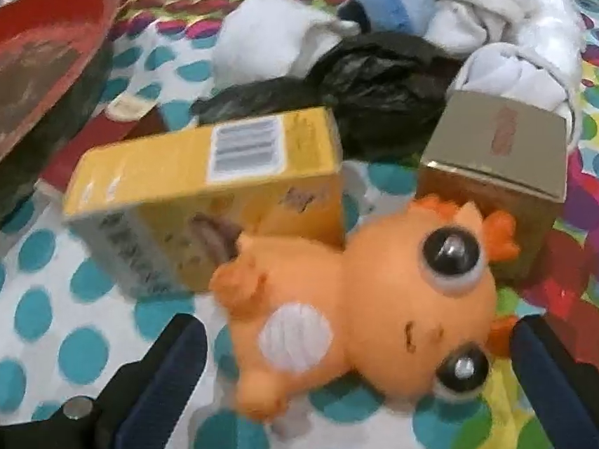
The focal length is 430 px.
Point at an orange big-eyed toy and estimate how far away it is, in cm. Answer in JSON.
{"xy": [400, 308], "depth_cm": 9.6}
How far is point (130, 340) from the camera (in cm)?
13.6
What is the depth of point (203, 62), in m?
0.243
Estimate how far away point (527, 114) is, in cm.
13.7
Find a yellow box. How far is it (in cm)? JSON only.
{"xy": [268, 175], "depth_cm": 11.3}
